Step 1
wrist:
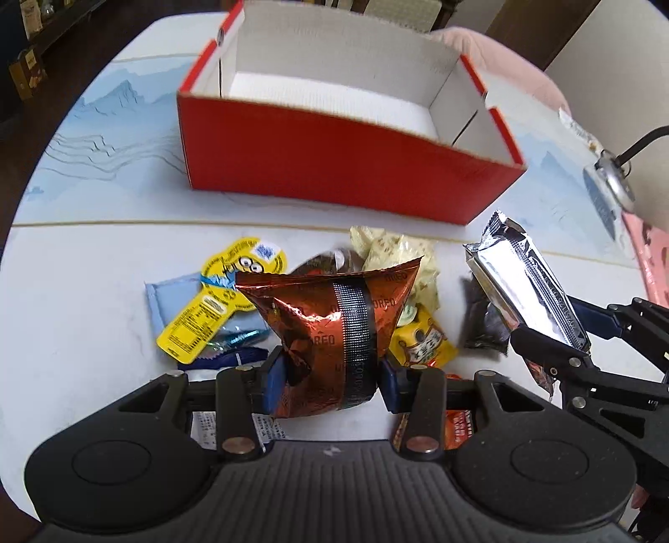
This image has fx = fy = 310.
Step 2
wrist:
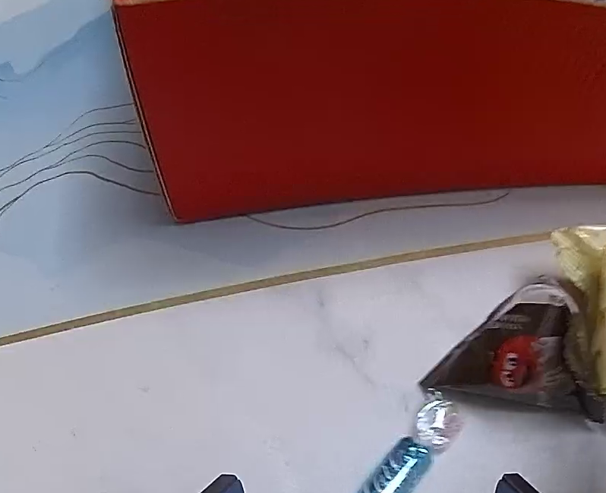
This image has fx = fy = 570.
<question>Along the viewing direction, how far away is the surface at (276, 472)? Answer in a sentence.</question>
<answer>Along the camera's viewing axis, the surface at (276, 472) is 7.1in out.</answer>
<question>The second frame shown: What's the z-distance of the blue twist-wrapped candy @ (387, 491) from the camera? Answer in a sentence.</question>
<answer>Judging by eye, the blue twist-wrapped candy @ (387, 491) is 6.8in from the camera.</answer>
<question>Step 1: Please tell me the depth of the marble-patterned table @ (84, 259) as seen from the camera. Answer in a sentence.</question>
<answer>The distance from the camera to the marble-patterned table @ (84, 259) is 8.2in.</answer>
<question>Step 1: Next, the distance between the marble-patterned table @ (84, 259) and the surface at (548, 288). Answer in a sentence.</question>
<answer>The distance of the marble-patterned table @ (84, 259) from the surface at (548, 288) is about 14.0in.</answer>
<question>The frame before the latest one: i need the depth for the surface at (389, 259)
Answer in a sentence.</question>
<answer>The camera sees the surface at (389, 259) at a depth of 9.0in.</answer>
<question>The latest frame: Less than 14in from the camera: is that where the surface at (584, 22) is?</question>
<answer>Yes.</answer>
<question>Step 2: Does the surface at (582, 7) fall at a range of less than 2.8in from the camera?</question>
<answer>No.</answer>
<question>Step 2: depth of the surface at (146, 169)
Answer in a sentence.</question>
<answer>The picture puts the surface at (146, 169) at a depth of 9.9in.</answer>
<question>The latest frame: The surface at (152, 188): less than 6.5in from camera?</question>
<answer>No.</answer>
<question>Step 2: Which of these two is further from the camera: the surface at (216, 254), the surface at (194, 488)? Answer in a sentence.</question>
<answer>Of the surface at (216, 254) and the surface at (194, 488), the one with the larger depth is the surface at (216, 254).</answer>
